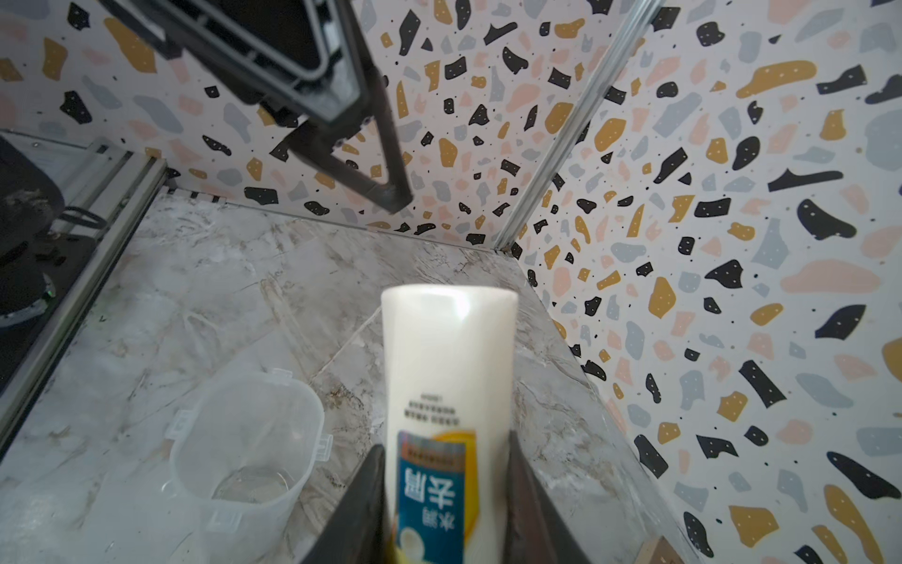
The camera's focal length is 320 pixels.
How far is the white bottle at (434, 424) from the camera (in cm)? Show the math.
Actual span ≈ 3.2 cm
Edges: (387, 424), (510, 424)
Apparent span = 510 − 387 = 123 px
Distance = focal length × actual span / apparent span = 320 × 3.2 / 123 = 8.3 cm
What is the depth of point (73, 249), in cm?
35.2
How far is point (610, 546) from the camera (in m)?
0.39
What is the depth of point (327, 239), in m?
0.56
